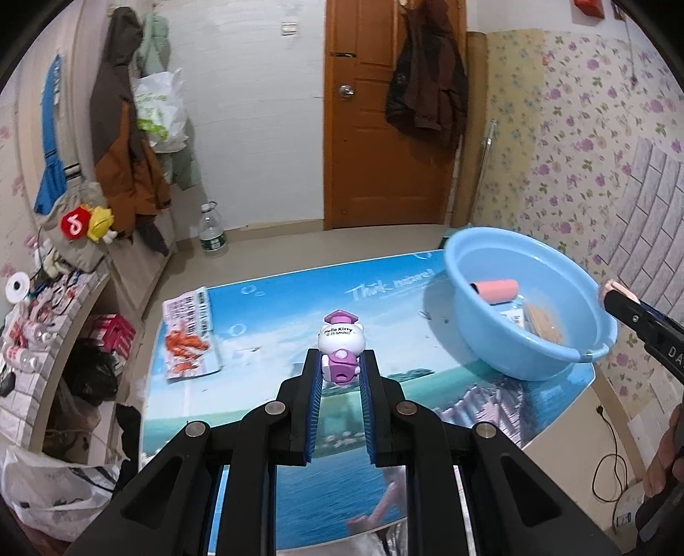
Operator: Please identify which of the bench located at (265, 338) and the surface at (281, 276) is nearest the camera.
Robot: bench located at (265, 338)
Operator: Tell me how far it is between the bench located at (265, 338) and the surface at (360, 458). (in centimetres) Digits only.
Robot: 17.6
Operator: What depth would a depth sensor at the camera report for the surface at (337, 71) in centimetres? Digits only.
Robot: 105.7
Operator: I'm trying to figure out how much farther back the surface at (284, 257) is than the surface at (562, 233). Any idea in centimetres? Digits only.
Robot: 54.4
Operator: Taking 17 centimeters as the threshold, is the surface at (284, 394) beyond it from the camera?
Robot: no
Operator: depth check: the surface at (416, 313) vs the surface at (360, 458), which is farther
Robot: surface at (416, 313)
Operator: Length of the straight line joining the surface at (281, 276) and the surface at (562, 233) in centimetres? Digits only.
Robot: 128.9
